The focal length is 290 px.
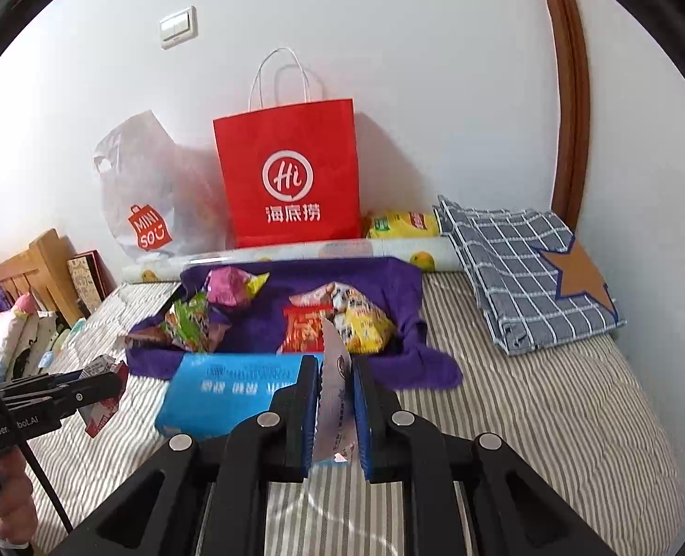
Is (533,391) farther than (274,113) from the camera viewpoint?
No

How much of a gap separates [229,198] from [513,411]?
20.14 inches

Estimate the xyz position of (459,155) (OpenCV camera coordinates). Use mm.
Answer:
(232, -244, 498)

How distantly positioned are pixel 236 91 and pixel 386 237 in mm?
403

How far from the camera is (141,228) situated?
0.447 meters

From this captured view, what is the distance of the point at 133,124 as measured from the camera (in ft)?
1.101

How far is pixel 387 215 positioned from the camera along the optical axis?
529mm

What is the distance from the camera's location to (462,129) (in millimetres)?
468

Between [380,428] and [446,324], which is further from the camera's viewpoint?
[446,324]

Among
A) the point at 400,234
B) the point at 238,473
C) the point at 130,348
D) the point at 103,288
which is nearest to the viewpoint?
the point at 238,473

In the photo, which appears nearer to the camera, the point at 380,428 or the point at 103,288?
the point at 380,428

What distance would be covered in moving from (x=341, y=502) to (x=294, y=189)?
42.5cm

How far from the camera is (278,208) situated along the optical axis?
0.466 meters

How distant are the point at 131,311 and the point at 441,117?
26.35 inches

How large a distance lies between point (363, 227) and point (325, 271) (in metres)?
0.133

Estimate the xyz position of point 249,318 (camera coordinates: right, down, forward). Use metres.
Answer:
(-0.125, 0.054, 0.367)

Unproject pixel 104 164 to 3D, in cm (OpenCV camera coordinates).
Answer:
(-42.3, -21.1, 35.0)

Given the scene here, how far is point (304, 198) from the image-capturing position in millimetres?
452

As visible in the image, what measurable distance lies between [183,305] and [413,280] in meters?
0.295

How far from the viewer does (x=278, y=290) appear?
1.369 feet

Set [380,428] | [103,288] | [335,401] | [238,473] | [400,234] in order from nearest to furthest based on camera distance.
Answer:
[238,473] → [380,428] → [335,401] → [400,234] → [103,288]

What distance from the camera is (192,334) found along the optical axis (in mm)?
267

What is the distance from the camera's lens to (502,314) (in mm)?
295
